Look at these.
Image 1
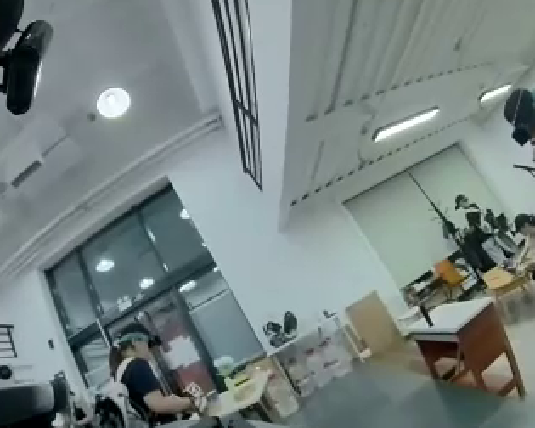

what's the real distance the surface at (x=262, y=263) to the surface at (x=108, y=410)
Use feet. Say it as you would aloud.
Twelve feet
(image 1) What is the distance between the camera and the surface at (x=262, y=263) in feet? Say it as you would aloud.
Fourteen feet
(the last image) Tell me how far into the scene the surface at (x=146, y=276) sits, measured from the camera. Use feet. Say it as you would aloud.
Fifteen feet
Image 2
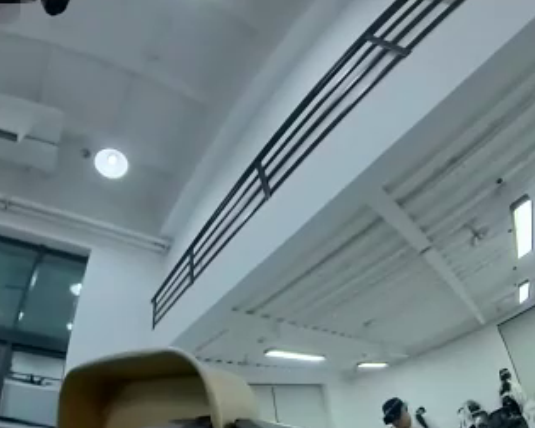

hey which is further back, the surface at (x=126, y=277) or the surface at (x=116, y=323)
The surface at (x=126, y=277)
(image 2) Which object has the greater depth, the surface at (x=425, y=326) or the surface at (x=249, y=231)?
The surface at (x=425, y=326)
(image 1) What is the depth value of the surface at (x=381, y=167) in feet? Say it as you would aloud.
Seventeen feet
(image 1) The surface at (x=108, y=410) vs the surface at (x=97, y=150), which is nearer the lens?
The surface at (x=108, y=410)
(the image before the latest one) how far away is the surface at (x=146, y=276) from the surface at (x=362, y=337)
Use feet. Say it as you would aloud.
Thirteen feet
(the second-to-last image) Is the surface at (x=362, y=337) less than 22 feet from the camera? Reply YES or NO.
YES
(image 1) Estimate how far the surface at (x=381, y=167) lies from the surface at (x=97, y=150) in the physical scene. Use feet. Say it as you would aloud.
Eighteen feet
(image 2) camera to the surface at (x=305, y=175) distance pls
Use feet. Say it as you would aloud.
Six feet
